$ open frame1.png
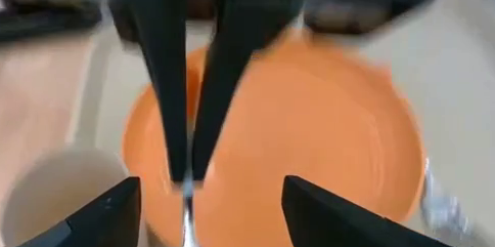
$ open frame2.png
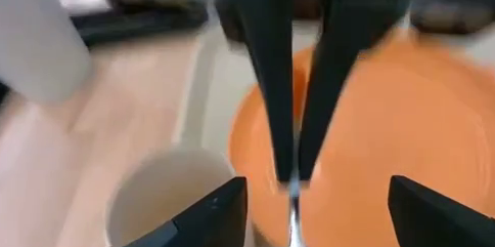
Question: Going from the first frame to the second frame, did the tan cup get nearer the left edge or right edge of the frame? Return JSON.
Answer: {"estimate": "right edge"}

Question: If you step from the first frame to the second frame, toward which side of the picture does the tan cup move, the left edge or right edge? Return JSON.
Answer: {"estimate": "right edge"}

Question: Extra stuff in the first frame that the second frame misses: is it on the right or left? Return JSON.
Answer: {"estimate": "right"}

